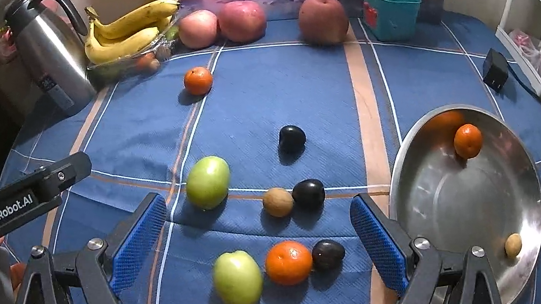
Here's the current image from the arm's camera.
[request] After turning the picture upside down, would the tangerine at pixel column 287, row 260 end up nearer the bottom edge than the small brown fruit at pixel column 277, row 200?
[reply] no
[request] Moving your eyes downward from the top of the picture, which do you hit first: the small brown fruit at pixel column 277, row 200 or the tangerine at pixel column 287, row 260?
[reply] the small brown fruit
